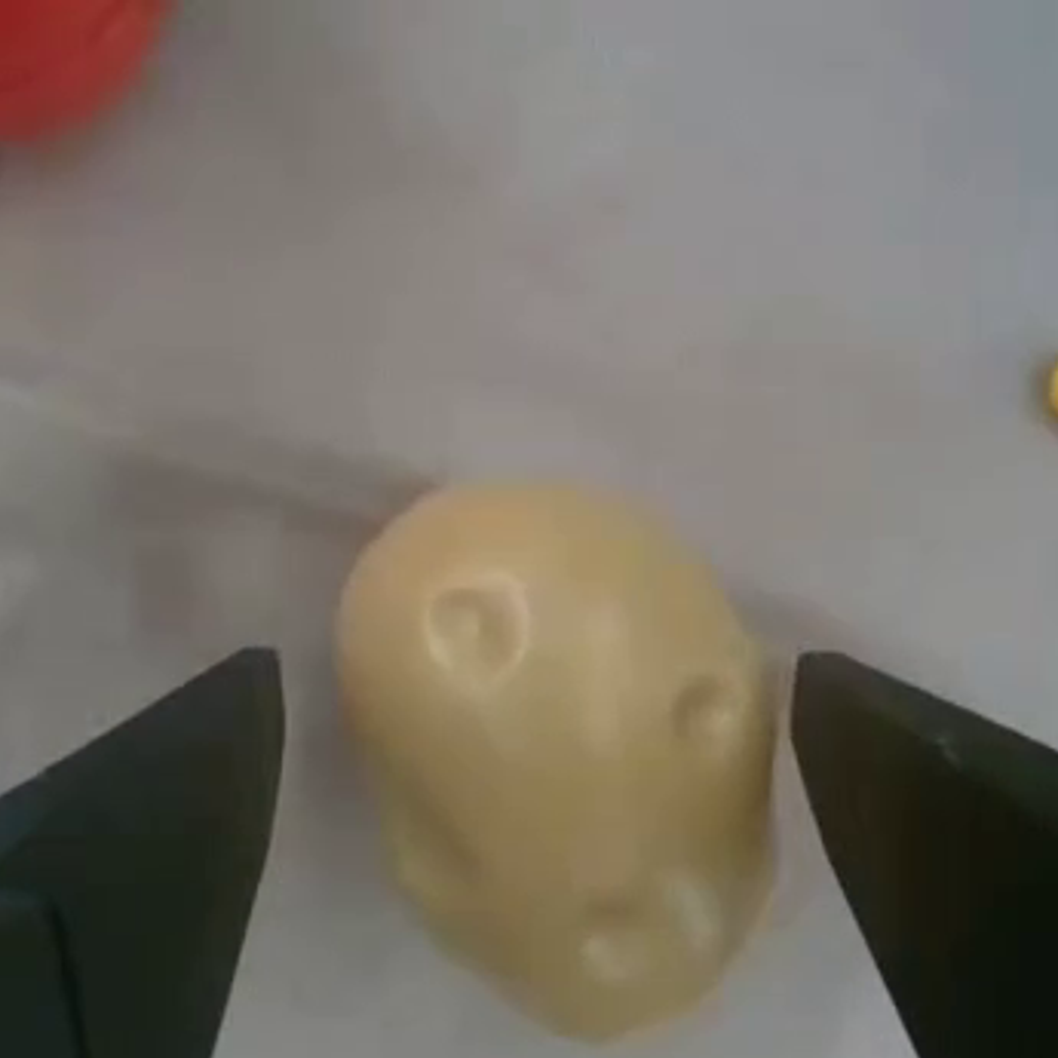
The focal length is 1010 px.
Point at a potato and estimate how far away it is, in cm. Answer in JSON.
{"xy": [568, 752], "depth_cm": 9.5}
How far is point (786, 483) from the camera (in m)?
0.121
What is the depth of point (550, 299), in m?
0.113
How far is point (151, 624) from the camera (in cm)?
11.3
